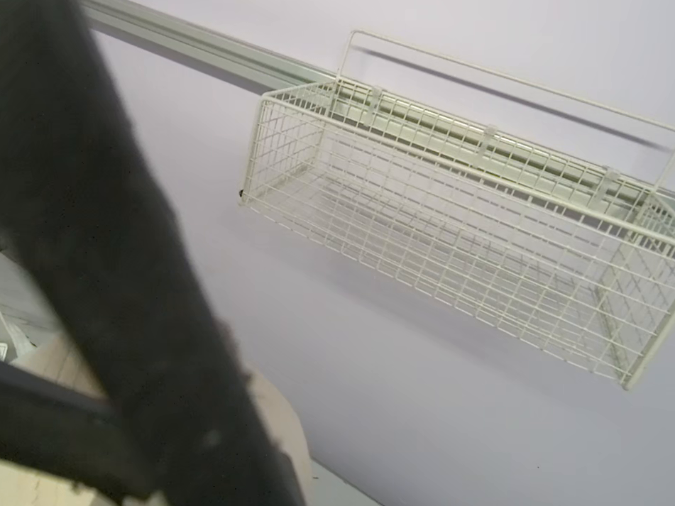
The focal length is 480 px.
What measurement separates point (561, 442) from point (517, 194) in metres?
0.230

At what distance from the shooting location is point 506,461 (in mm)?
536

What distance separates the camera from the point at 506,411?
52.2cm

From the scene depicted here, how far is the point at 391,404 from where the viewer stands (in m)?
0.560

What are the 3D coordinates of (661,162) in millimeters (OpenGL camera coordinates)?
(239, 67, -411)

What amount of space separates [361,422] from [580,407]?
0.706 feet

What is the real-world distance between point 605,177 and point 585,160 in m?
0.025

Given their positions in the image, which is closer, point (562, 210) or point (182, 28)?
point (562, 210)

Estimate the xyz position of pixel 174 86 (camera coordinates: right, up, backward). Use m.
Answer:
(-0.194, 0.185, -0.528)

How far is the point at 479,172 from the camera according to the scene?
424 mm

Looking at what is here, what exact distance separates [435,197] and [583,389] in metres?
0.207

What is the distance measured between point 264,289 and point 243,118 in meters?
0.189

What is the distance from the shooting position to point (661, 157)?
41.0 cm

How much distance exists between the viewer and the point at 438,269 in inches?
19.34

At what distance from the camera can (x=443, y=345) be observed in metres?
0.522

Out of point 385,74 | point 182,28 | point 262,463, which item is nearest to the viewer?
point 262,463

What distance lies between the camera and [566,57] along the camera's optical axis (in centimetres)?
40.4

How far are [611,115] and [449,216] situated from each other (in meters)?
0.141

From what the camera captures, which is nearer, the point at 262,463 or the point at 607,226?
the point at 262,463

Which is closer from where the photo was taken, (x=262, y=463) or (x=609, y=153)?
(x=262, y=463)

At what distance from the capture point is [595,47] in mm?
397

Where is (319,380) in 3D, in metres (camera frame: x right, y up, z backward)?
(-0.027, -0.138, -0.582)

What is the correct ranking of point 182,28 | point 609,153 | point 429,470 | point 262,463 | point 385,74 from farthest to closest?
point 429,470 → point 182,28 → point 385,74 → point 609,153 → point 262,463
